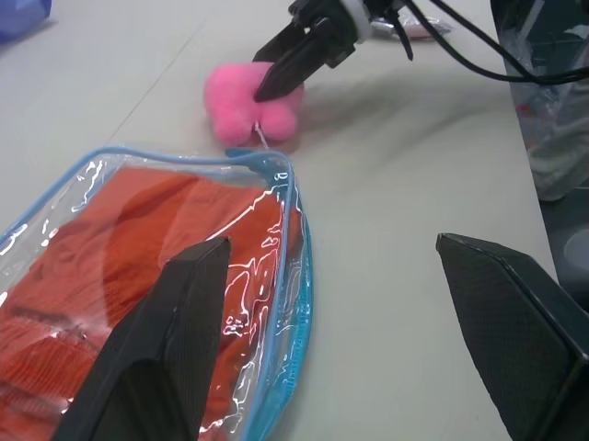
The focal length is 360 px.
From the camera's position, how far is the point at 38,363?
190 millimetres

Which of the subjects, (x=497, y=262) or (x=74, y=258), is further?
(x=74, y=258)

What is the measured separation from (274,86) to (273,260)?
15.7 centimetres

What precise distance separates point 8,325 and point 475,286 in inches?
9.55

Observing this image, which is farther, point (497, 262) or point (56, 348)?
point (56, 348)

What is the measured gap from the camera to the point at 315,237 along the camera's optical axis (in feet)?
0.863

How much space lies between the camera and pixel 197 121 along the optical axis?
0.359m

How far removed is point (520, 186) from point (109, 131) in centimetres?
38.2

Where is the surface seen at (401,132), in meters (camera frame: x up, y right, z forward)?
(0.082, 0.098, 0.333)

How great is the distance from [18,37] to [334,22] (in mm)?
497

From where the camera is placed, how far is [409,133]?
1.087 ft

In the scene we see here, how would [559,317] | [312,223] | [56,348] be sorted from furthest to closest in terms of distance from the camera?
[312,223] > [56,348] > [559,317]

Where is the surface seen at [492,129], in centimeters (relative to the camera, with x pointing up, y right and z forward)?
(8.7, 18.4, 33.4)

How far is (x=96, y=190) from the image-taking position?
11.66 inches

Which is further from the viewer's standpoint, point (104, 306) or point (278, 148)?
point (278, 148)

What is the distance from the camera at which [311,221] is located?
0.271 meters

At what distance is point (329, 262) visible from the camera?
0.251m

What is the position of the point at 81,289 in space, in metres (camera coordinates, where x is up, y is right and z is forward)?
(-0.041, -0.128, 0.216)

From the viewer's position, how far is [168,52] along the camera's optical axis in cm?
47.0

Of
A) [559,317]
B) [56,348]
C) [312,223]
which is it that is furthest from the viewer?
[312,223]

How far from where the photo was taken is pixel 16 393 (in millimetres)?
185

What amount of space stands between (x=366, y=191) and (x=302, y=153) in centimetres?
6.7

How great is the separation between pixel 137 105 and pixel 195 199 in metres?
0.201
